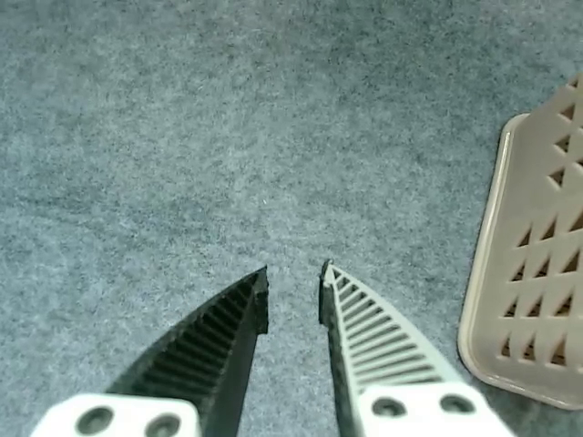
Prompt: From where the camera stands, is the point at (547, 154) or the point at (282, 168) closer?
Response: The point at (547, 154).

Prompt: Distance from the point at (382, 320) to the point at (125, 275)? I need it in millimeters.
Response: 137 mm.

Prompt: Depth of the point at (382, 320) from the viewer? I need it in millimeters.
Response: 98 mm.

Prompt: Check whether the distance from the camera to the point at (125, 275) exceeds 100 mm. (yes/no)
Response: Yes.

Prompt: Estimate the camera's range to the point at (351, 164). I need it in millimeters.
Response: 215 mm.

Prompt: What's the distance from my viewpoint to the point at (52, 212)? I need it in millimeters.
Response: 198 mm.

Prompt: Need depth of the point at (322, 183) from the camera. I need it in millimeters.
Response: 211 mm.

